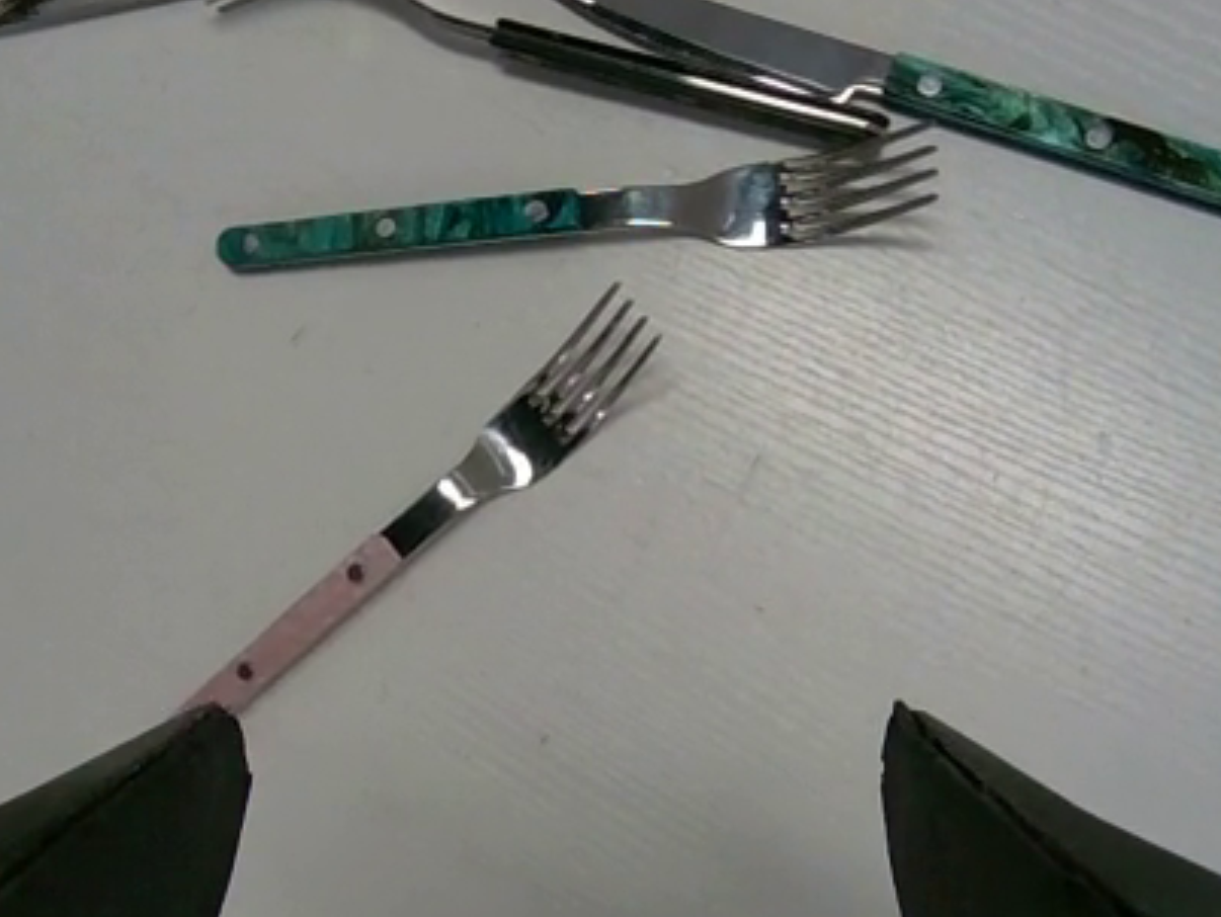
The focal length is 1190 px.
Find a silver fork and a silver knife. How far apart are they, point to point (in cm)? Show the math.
Silver fork: pixel (587, 374), depth ≈ 34.2 cm
Silver knife: pixel (666, 22), depth ≈ 33.9 cm
Offset across the image ≈ 10.3 cm
Depth offset = 34.2 - 33.9 = 0.3 cm
Straight-line distance = sqrt(offset across the image^2 + depth offset^2) = sqrt(10.3^2 + 0.3^2) = 10.3 cm
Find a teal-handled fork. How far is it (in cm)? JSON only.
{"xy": [776, 204], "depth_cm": 33.1}
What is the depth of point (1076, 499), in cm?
31.2
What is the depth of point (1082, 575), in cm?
31.1
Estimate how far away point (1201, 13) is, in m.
0.309
